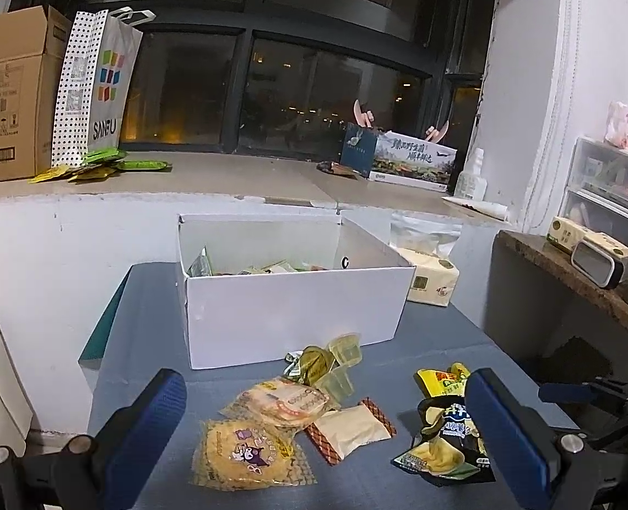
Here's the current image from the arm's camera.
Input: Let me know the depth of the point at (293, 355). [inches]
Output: 15.6
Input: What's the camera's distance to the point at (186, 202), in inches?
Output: 21.8
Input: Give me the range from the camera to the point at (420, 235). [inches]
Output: 22.4
